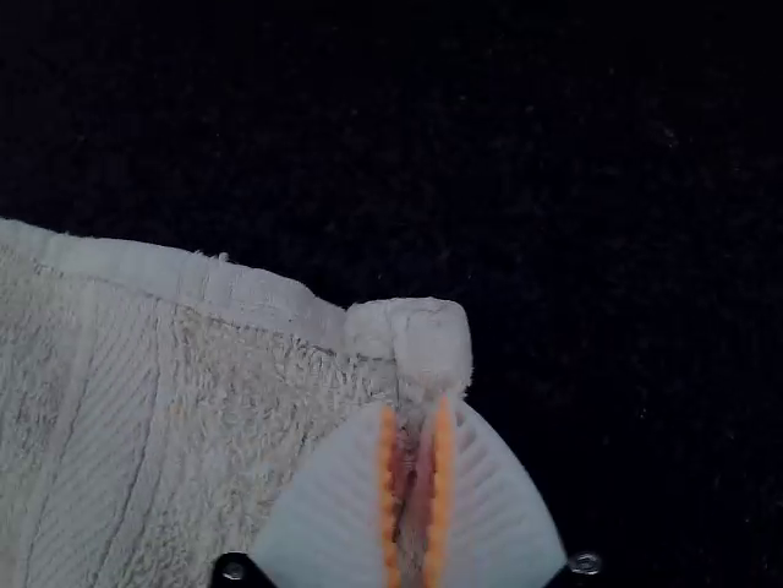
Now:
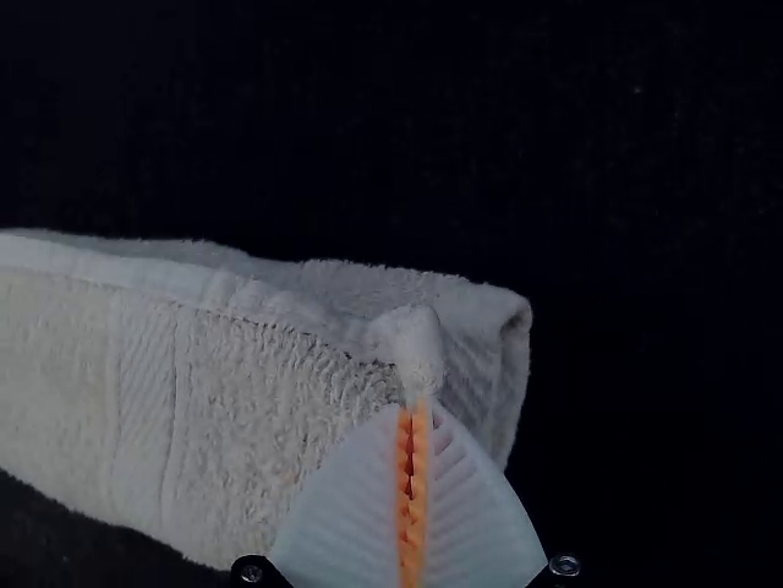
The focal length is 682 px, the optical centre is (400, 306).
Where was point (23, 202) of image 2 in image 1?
out of view
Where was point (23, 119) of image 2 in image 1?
out of view
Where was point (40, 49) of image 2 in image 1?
out of view
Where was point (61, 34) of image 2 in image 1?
out of view
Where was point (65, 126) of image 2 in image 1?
out of view
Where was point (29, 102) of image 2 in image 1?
out of view
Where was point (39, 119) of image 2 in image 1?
out of view
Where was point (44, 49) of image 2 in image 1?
out of view
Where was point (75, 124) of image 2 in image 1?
out of view
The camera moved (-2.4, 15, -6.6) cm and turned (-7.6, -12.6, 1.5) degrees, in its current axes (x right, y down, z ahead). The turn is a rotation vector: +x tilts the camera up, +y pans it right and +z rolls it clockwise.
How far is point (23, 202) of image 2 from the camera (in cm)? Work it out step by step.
Same point in image 1: out of view, so can't triangulate
Depth by eye ~ 27.7 cm
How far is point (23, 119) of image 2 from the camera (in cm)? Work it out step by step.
Same point in image 1: out of view, so can't triangulate
Depth by eye ~ 29.2 cm
